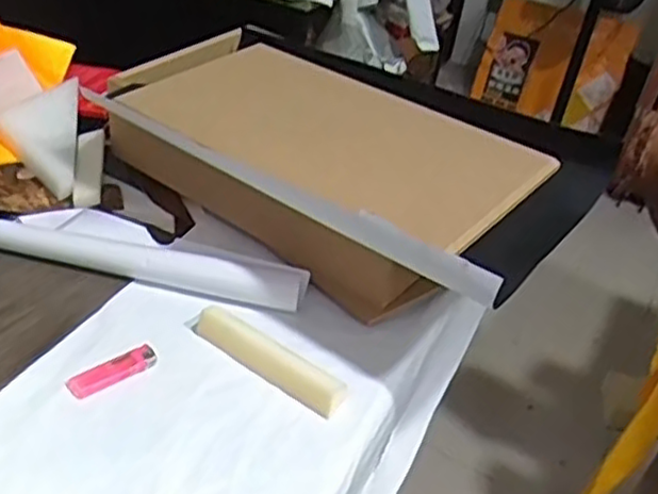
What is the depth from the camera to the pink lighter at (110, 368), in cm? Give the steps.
Opposite edges: (69, 392), (155, 352)
Physical size across the line of sight: about 8.0 cm
Size in pixels = sqrt((155 - 69)^2 + (392 - 352)^2) = 95 px
Focal length: about 750 px
Depth = focal length * physical size / size in pixels = 750 * 8.0 / 95 = 63.2 cm
